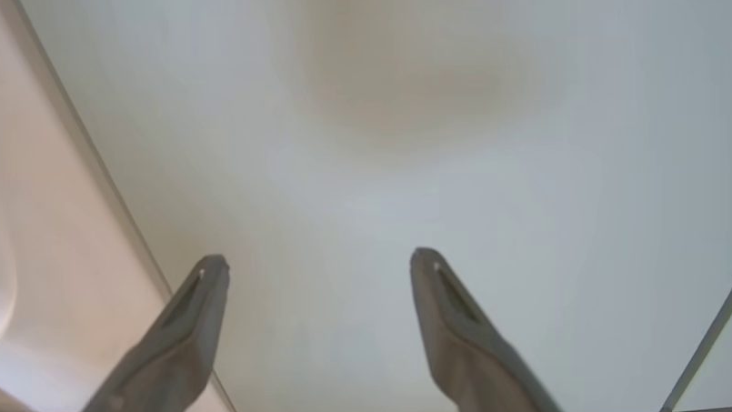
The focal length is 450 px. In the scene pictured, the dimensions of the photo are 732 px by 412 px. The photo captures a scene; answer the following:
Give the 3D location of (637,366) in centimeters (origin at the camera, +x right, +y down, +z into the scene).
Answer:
(23.4, 13.9, 40.4)

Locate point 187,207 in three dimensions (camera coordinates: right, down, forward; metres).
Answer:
(-0.112, 0.001, 0.271)

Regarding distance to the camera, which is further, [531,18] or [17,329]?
[17,329]

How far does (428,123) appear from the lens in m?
0.25

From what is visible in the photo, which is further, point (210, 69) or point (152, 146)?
point (152, 146)

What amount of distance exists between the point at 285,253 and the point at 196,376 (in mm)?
220

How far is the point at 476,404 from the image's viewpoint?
0.247 feet

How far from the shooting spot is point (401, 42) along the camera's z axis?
0.718 feet

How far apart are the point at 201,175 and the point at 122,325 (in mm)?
169

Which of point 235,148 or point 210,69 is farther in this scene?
point 235,148

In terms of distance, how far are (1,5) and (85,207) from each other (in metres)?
0.12

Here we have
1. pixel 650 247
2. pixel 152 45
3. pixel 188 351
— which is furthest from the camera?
pixel 650 247

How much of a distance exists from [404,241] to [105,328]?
0.818 ft

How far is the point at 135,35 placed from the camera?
0.20 m

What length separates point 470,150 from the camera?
259 mm

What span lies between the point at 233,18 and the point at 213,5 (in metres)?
0.01

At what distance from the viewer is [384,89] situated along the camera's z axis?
0.23 m

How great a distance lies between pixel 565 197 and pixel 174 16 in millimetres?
241

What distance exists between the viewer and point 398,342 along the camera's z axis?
36.6cm

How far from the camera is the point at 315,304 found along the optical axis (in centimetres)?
33.3

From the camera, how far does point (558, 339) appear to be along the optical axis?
0.37 m

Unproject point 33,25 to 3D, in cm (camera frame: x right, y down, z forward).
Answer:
(-16.1, -8.7, 19.8)

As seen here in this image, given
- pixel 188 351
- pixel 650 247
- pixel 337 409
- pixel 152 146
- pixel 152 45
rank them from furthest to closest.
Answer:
1. pixel 337 409
2. pixel 650 247
3. pixel 152 146
4. pixel 152 45
5. pixel 188 351
